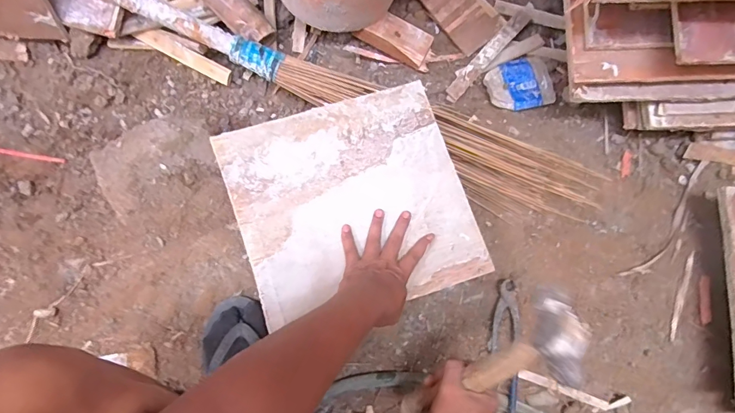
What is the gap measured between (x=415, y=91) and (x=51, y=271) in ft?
2.217

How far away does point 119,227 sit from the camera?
724 mm

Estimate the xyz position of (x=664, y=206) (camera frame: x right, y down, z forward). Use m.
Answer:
(0.506, 0.000, 0.731)

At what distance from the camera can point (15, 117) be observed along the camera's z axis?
799mm

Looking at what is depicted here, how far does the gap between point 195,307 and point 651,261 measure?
0.759 metres

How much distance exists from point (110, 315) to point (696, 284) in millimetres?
973

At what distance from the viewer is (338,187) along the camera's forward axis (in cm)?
61.3

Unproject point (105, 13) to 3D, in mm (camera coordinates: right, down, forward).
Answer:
(-454, -334, 742)

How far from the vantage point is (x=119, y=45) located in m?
0.809

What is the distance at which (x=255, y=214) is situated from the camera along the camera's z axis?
58.9 cm

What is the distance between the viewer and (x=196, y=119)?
76.1 centimetres

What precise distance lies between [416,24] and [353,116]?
0.298 meters

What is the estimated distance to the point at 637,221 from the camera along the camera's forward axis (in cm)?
71.5

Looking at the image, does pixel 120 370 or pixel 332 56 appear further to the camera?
pixel 332 56

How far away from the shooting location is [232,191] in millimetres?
600

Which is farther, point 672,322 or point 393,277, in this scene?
point 672,322

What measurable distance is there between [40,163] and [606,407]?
3.397 ft

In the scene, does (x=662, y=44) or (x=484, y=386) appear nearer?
(x=484, y=386)

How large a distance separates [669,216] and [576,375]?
1.596 feet

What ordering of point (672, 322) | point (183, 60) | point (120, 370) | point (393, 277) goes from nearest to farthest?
point (120, 370), point (393, 277), point (672, 322), point (183, 60)

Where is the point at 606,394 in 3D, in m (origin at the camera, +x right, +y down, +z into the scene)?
(0.397, 0.313, 0.707)

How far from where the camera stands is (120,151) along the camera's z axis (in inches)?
29.17

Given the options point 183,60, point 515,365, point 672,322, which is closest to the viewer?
point 515,365
